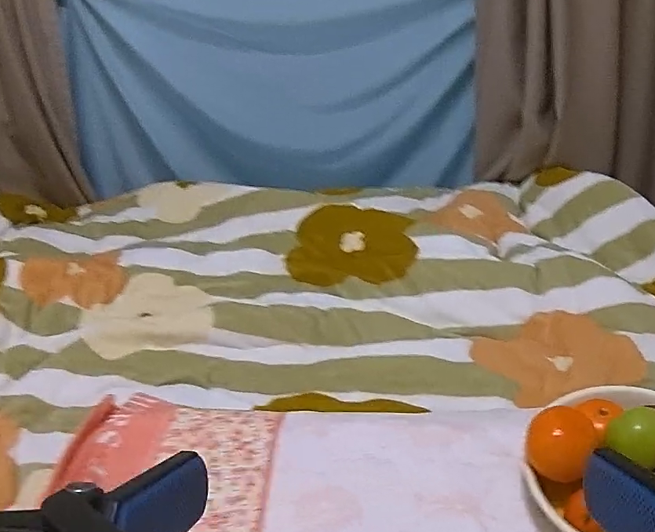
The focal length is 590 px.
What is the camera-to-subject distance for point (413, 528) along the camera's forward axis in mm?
408

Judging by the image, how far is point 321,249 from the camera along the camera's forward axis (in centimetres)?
114.0

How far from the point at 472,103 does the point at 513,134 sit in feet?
0.770

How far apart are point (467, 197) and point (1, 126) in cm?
128.4

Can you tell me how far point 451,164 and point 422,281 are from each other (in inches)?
29.17

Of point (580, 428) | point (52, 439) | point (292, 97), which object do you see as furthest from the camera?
point (292, 97)

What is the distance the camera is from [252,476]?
1.533 feet

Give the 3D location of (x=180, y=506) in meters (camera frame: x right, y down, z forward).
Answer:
(-0.035, 0.054, 0.122)

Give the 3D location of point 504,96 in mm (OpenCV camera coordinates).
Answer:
(422, -421, 1345)

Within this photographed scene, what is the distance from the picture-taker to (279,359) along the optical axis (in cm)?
90.7

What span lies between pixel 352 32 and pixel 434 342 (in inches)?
38.17

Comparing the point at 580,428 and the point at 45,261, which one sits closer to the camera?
the point at 580,428

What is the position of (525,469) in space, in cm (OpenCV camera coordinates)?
(14.9, 15.4, 40.7)

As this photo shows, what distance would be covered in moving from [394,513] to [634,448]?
19.3 centimetres

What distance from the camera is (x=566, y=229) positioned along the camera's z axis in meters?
1.213

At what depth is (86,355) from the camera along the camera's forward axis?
94.0cm

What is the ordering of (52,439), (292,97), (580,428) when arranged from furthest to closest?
(292,97) > (52,439) > (580,428)

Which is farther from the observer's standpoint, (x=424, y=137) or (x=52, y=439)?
(x=424, y=137)

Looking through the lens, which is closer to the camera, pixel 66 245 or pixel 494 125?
pixel 66 245

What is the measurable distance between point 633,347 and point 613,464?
0.837 meters

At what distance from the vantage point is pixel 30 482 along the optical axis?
70.5cm

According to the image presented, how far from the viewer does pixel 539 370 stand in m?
0.825

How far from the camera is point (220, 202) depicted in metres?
1.328
